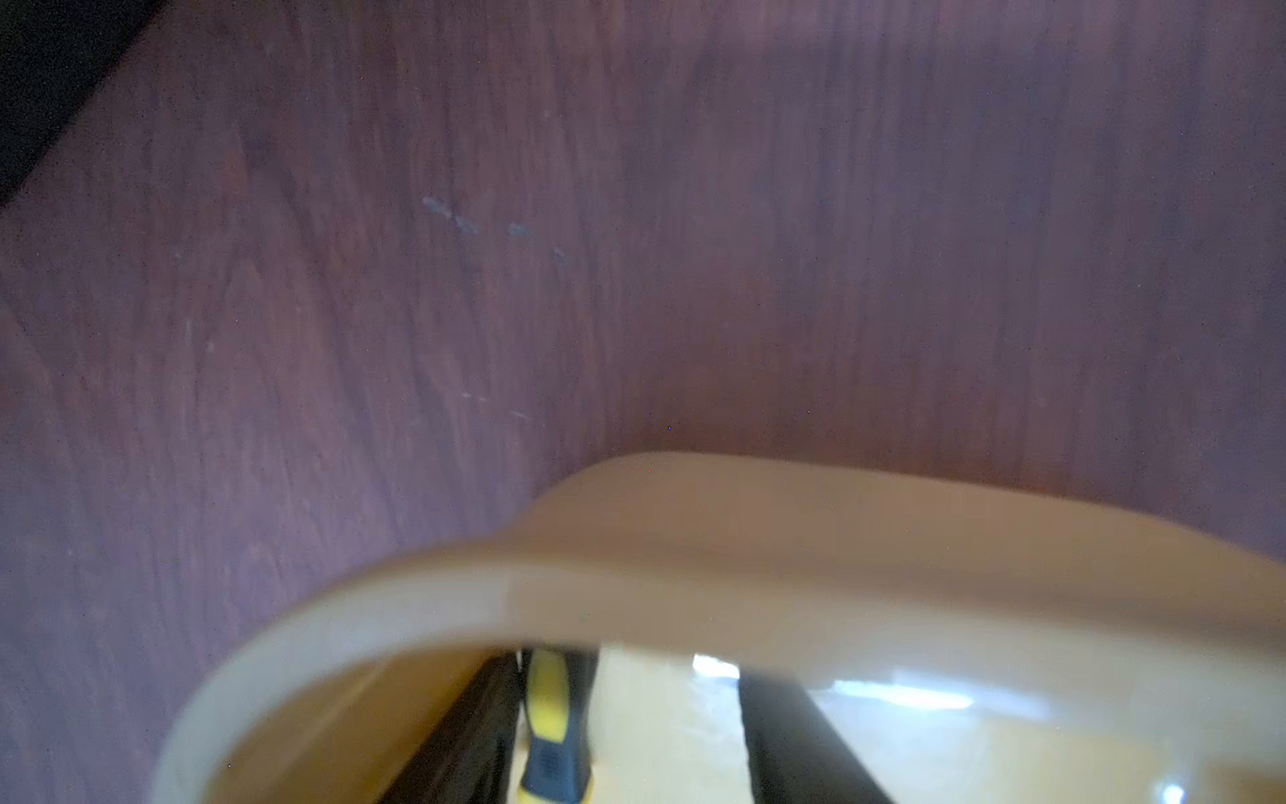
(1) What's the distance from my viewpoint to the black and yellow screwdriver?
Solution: About 97 mm.
